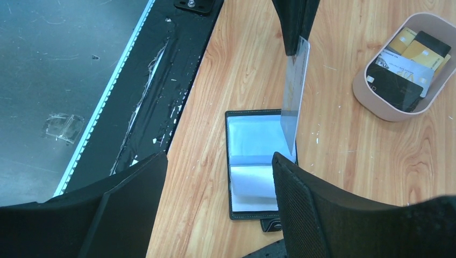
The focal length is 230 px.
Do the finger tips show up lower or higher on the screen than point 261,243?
higher

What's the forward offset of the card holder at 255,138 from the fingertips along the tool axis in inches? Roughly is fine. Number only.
5

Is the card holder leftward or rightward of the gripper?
right

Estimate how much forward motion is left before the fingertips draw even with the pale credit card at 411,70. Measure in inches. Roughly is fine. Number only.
9

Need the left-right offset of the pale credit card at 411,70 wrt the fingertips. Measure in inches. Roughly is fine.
right 12

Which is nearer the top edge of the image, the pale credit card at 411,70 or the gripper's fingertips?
the pale credit card at 411,70

